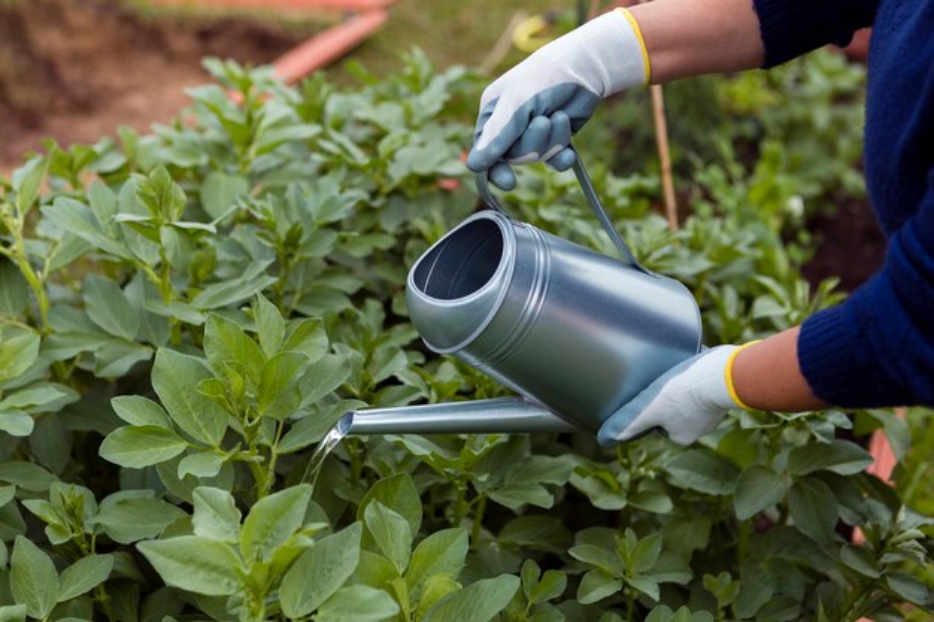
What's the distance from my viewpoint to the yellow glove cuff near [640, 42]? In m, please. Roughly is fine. It's roughly 1.61 m from the lens.
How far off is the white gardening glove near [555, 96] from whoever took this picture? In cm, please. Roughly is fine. Depth: 158 cm.
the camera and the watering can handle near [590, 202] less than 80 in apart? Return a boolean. true
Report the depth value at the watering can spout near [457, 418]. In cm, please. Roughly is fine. Looks like 148 cm.
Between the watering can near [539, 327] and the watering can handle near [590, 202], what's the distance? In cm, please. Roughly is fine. Around 16 cm, point to point.
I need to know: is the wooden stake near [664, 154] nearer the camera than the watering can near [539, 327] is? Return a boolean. false
